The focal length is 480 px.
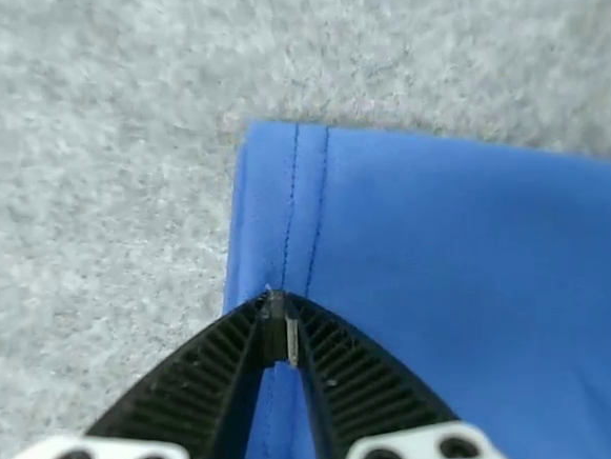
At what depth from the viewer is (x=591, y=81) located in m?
0.121

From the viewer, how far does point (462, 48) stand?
11.9 centimetres

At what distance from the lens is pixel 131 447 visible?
75mm

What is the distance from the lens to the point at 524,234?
0.419 ft

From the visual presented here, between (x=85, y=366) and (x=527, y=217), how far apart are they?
132 mm

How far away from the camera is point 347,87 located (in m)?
0.122

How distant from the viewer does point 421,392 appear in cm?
8.9

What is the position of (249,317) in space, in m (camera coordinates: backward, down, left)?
(-0.119, 0.022, 0.014)

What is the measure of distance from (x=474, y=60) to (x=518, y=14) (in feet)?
0.048

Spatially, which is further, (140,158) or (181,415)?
(140,158)

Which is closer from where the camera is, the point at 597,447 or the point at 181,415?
the point at 181,415

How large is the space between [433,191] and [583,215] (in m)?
0.039

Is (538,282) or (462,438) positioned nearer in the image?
(462,438)

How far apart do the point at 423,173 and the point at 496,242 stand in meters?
0.028

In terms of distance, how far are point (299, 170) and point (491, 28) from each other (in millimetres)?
59

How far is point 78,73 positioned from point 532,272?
0.130 m

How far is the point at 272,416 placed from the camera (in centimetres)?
13.9

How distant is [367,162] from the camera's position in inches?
4.93

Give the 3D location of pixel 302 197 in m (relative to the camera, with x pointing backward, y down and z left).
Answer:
(-0.128, -0.009, 0.001)

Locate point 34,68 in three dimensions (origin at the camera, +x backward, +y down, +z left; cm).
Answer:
(-12.3, -4.1, 7.0)

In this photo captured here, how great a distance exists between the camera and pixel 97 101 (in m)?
0.124
